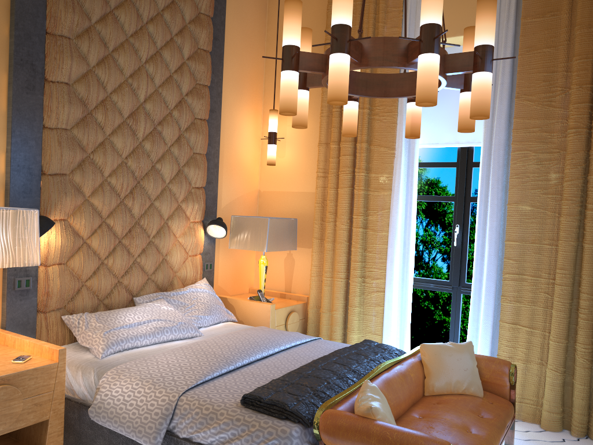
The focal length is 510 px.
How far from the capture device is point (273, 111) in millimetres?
4918

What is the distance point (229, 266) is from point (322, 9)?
2.62 metres

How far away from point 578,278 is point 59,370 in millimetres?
3426

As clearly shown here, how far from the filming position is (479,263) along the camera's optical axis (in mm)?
4074

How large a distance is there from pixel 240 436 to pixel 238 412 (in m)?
0.11

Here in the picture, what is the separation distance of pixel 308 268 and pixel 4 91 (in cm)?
293

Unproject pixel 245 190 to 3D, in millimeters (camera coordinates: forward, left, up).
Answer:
(5121, 505, 428)

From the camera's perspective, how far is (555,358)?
144 inches

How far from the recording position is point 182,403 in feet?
8.43

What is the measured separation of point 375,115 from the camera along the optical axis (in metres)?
4.44

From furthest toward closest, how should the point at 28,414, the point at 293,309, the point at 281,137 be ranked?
the point at 281,137
the point at 293,309
the point at 28,414

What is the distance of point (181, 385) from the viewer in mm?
2694

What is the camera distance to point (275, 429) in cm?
229

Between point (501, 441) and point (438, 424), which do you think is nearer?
point (438, 424)

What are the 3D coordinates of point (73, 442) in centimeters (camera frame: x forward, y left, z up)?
(295, 128, -121)

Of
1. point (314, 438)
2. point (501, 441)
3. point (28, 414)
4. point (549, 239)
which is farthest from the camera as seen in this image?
point (549, 239)

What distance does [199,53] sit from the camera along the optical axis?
433 centimetres

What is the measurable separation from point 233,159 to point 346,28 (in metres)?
2.92

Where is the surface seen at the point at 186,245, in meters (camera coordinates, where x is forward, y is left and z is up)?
(4.34, 0.93, -0.10)

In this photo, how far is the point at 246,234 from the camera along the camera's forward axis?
4.53 metres

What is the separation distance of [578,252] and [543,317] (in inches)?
20.8

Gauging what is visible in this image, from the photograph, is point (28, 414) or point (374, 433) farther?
point (28, 414)
